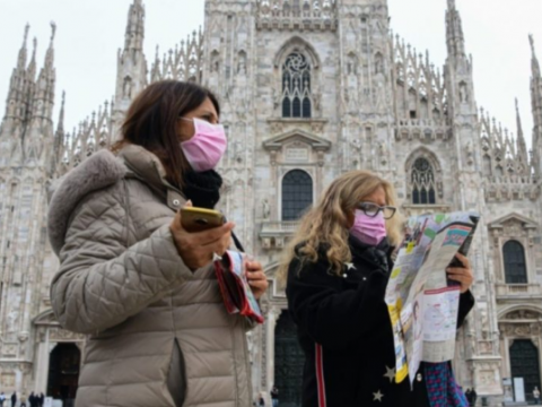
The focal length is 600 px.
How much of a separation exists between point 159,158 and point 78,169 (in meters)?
0.37

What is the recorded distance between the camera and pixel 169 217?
96.4 inches

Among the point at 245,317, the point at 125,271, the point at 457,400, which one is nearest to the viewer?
the point at 125,271

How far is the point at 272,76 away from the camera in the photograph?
25.2 m

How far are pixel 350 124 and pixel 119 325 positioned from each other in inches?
868

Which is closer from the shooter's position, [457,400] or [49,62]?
[457,400]

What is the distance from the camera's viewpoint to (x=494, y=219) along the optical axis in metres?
23.6

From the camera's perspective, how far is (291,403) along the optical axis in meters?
21.6

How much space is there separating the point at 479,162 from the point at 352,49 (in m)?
6.92

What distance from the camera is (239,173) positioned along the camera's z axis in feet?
75.5

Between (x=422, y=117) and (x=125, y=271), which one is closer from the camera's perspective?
(x=125, y=271)

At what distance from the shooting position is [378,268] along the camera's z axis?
342 cm

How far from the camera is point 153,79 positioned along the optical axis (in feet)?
83.9

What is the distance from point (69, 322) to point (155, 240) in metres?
0.41

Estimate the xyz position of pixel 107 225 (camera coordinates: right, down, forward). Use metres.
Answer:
(-0.62, 0.08, 2.30)

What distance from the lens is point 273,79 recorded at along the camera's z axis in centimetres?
2523

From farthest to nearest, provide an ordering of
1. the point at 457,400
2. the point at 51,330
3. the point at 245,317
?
the point at 51,330, the point at 457,400, the point at 245,317

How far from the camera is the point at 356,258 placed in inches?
136

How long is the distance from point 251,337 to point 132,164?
19.5 meters

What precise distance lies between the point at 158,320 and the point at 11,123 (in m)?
24.2

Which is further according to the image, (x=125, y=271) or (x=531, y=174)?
(x=531, y=174)

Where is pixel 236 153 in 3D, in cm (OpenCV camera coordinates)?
(-133, -195, 2330)

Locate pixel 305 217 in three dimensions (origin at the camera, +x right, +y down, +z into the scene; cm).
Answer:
(22, 9, 373)
